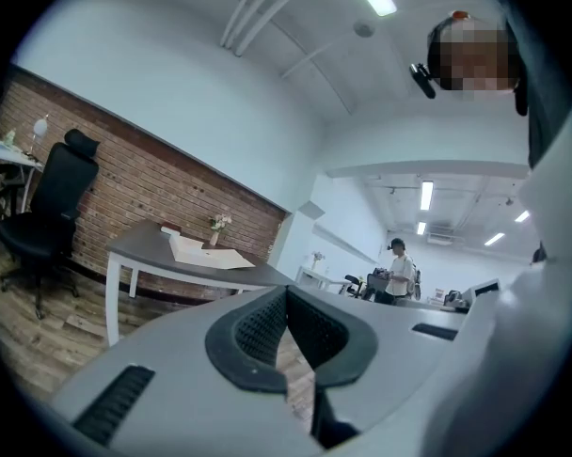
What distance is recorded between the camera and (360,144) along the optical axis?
1.50 m

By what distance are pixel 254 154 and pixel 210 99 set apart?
28.48 inches

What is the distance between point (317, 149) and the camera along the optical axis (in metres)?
1.99

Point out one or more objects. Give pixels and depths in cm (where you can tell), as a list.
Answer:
- black office chair (45,214)
- paper (212,258): 72.8 cm

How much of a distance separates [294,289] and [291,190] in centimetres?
175.5

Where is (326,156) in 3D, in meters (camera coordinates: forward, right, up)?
(1.857, 0.593, 1.037)

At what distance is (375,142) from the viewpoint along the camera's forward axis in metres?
1.35

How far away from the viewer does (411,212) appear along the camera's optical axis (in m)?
3.69

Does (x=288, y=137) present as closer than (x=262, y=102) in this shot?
No

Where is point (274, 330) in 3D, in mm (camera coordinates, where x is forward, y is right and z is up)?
(89, -8, -72)

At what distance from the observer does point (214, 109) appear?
1.00 meters

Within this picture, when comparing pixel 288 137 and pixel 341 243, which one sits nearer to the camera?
pixel 288 137

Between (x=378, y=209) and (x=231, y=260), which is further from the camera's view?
(x=378, y=209)

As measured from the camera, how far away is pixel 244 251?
1630mm

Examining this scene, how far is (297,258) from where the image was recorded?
1940 mm

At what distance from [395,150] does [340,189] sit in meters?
1.42

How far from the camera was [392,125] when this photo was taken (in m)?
1.22

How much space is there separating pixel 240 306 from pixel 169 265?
659 mm
